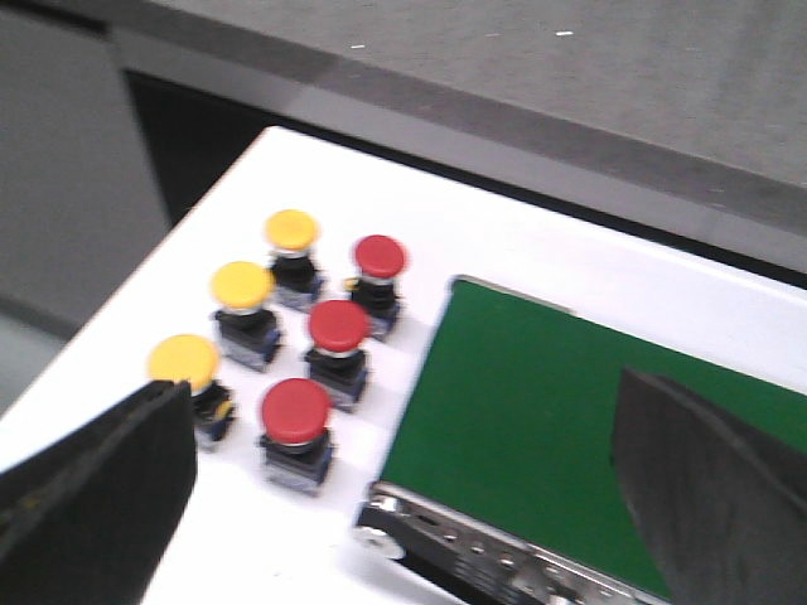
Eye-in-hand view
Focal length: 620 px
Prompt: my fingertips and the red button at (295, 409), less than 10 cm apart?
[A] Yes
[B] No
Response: [B] No

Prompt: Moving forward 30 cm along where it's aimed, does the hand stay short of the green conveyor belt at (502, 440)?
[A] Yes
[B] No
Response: [B] No

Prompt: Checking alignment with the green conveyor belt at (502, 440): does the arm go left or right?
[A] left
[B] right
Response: [B] right

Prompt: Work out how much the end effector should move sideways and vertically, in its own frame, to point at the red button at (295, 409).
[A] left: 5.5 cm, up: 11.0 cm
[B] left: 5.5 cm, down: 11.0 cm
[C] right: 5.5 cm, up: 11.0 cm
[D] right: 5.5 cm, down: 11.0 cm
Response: [B] left: 5.5 cm, down: 11.0 cm

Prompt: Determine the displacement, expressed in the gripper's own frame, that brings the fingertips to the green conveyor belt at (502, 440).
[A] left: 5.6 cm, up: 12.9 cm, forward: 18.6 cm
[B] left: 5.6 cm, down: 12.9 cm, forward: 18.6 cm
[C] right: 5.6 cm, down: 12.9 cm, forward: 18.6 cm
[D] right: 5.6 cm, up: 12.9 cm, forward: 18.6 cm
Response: [C] right: 5.6 cm, down: 12.9 cm, forward: 18.6 cm

